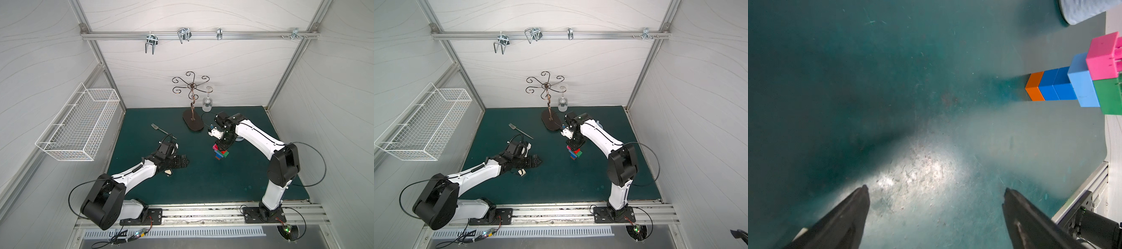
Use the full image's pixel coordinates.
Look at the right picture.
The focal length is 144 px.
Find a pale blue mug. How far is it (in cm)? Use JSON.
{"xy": [1089, 5], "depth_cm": 24.8}
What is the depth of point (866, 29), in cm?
11.5
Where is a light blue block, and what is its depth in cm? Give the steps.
Pixel: (1080, 83)
Edge pixels: (1074, 55), (1088, 107)
Size in pixels = √((1088 - 1074)² + (107 - 55)²) = 54 px
Actual size ≈ 6.6 cm
Depth = focal length × actual size / size in pixels = 144 × 6.6 / 54 = 17.6 cm
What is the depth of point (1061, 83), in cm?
19.1
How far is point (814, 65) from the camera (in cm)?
10.0
